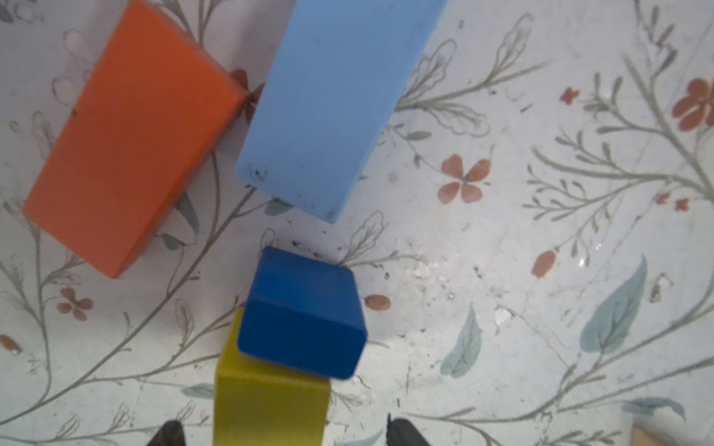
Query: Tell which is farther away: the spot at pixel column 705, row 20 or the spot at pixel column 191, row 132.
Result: Farther: the spot at pixel column 705, row 20
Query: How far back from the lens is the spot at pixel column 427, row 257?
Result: About 11.2 cm.
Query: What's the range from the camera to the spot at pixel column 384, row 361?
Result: Its depth is about 12.2 cm.
